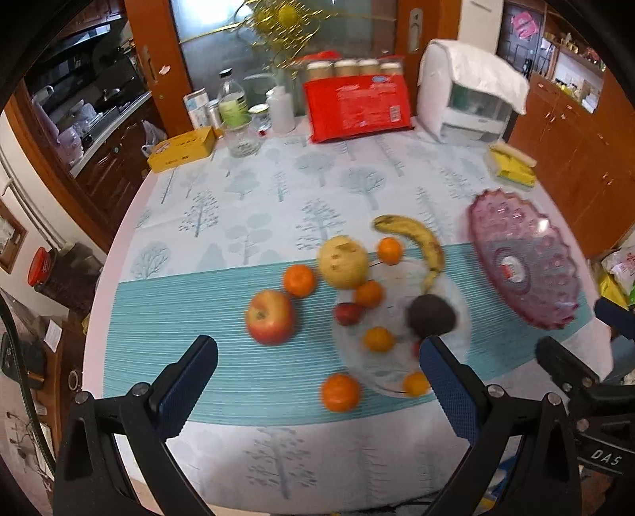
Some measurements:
For this image, is the camera closer to the avocado at pixel (x=431, y=316) or not, when compared with the banana at pixel (x=431, y=249)? Format: JSON
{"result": true}

The point at (x=417, y=443) to the apple at pixel (x=270, y=316), how far in cm? Format: JSON
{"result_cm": 24.4}

How far away does the apple at pixel (x=270, y=316) sit from the point where this was shot in cm? Format: JSON
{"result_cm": 26.7}

